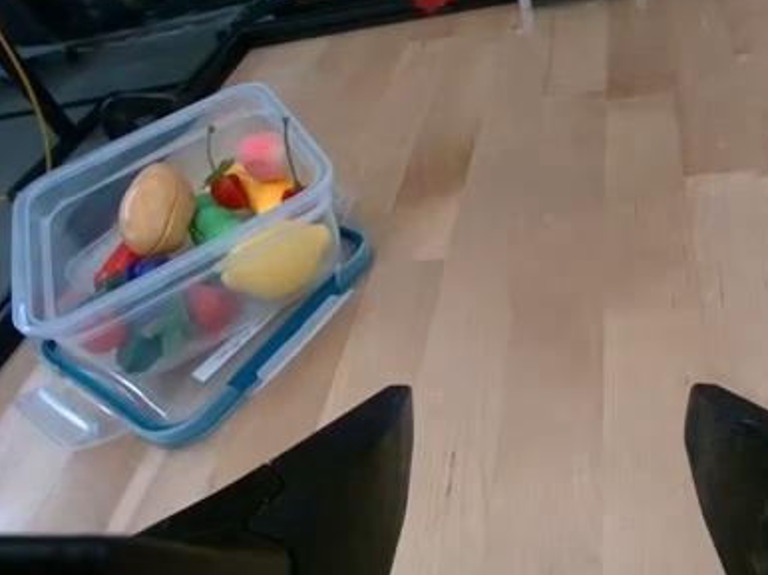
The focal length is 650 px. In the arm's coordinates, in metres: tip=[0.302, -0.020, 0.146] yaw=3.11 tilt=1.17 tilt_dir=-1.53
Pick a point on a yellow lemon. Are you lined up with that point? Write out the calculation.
Yellow lemon: pixel (273, 263)
Spot straight below the gripper: below the picture
Gap right in the picture ≈ -0.141 m
Gap up in the picture ≈ 0.197 m
Picture right, in the arm's axes = (cos(yaw), sin(yaw)) = (cos(3.11), sin(3.11)) = (-1.000, 0.032)
Picture up, in the arm's axes = (-sin(yaw), cos(yaw)) = (-0.032, -1.000)
Move = gap right × picture right + gap up × picture up = -0.141 × (-1.000, 0.032) + 0.197 × (-0.032, -1.000) = (0.135, -0.202) m
New position = tip + move = (0.302, -0.020) + (0.135, -0.202) = (0.437, -0.222) m
Length of the move = √(0.135² + (-0.202)²) = 0.243 m
Lined up (within 0.02 m)? 0.243 ≥ 0.02, so no
